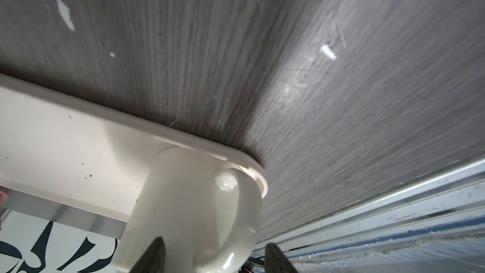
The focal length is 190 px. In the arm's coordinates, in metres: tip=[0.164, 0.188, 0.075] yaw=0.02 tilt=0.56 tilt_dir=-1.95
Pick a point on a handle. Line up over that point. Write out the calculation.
Handle: pixel (217, 265)
Going straight down, the gripper lands at: (230, 168)
Gap right in the image ≈ 0.004 m
Gap up in the image ≈ -0.003 m
Image right, in the arm's axes = (cos(yaw), sin(yaw)) = (cos(0.02), sin(0.02)) = (1.000, 0.020)
Image up, in the arm's axes = (-sin(yaw), cos(yaw)) = (-0.020, 1.000)
Move = gap right × image right + gap up × image up = 0.004 × (1.000, 0.020) + (-0.003) × (-0.020, 1.000) = (0.004, -0.003) m
Target = tip + move = (0.164, 0.188) + (0.004, -0.003) = (0.168, 0.185) m
Length of the move = √(0.004² + (-0.003)²) = 0.005 m
Lined up before the move (within 0.02 m)? 0.005 < 0.02, so yes
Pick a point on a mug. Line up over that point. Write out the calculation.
Mug: pixel (198, 205)
Going straight down, the gripper lands at: (230, 168)
Gap right in the image ≈ -0.014 m
Gap up in the image ≈ -0.010 m
Image right, in the arm's axes = (cos(yaw), sin(yaw)) = (cos(0.02), sin(0.02)) = (1.000, 0.020)
Image up, in the arm's axes = (-sin(yaw), cos(yaw)) = (-0.020, 1.000)
Move = gap right × image right + gap up × image up = -0.014 × (1.000, 0.020) + (-0.010) × (-0.020, 1.000) = (-0.014, -0.010) m
Target = tip + move = (0.164, 0.188) + (-0.014, -0.010) = (0.150, 0.178) m
Length of the move = √((-0.014)² + (-0.010)²) = 0.017 m
Lined up before the move (within 0.02 m)? 0.017 < 0.02, so yes
